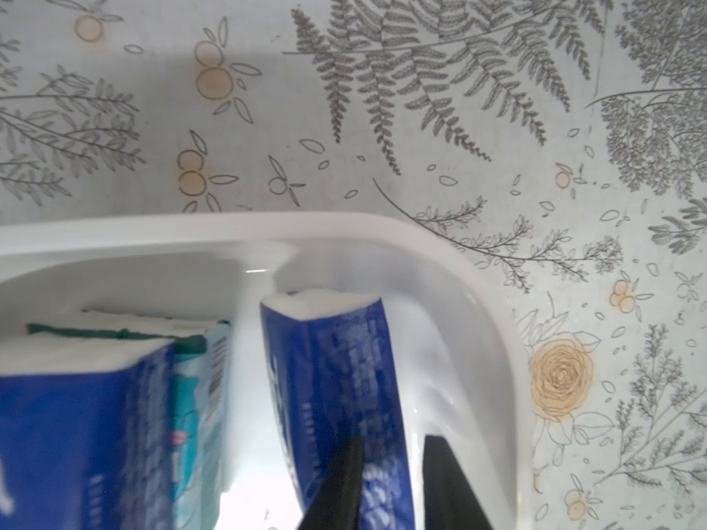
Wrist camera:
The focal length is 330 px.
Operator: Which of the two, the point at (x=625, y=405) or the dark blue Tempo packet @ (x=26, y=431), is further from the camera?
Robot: The point at (x=625, y=405)
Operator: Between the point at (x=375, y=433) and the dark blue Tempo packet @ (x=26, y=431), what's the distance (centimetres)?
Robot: ~7.7 centimetres
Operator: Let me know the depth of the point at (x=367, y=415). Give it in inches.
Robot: ~3.7 inches
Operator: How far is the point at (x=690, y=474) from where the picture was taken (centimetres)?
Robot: ~16.9 centimetres
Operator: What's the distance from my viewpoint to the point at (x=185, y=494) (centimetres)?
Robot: ~11.0 centimetres
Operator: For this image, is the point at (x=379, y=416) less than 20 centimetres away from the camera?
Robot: Yes
